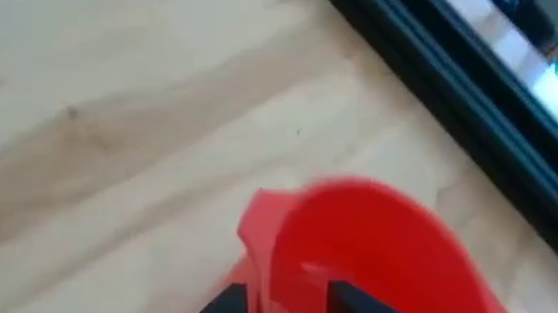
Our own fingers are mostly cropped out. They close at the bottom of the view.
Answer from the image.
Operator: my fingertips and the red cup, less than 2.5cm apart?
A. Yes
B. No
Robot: B
